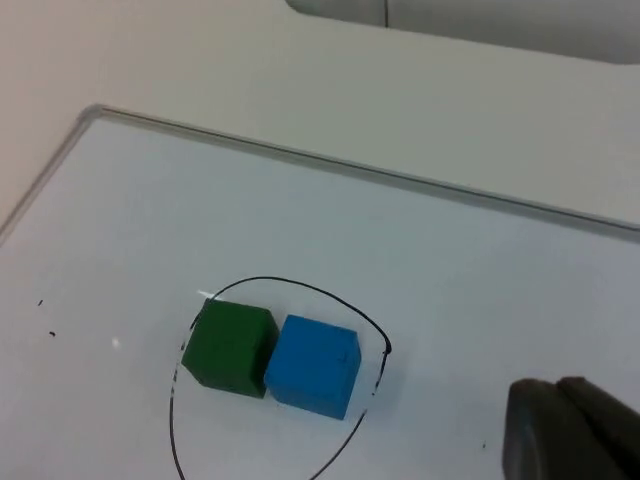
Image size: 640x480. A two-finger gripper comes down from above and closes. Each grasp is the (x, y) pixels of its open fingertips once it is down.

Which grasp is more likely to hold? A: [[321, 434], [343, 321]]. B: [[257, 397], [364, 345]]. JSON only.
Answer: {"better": "A", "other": "blocked"}

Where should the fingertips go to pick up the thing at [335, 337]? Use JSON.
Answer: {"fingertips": [[297, 432], [332, 317]]}

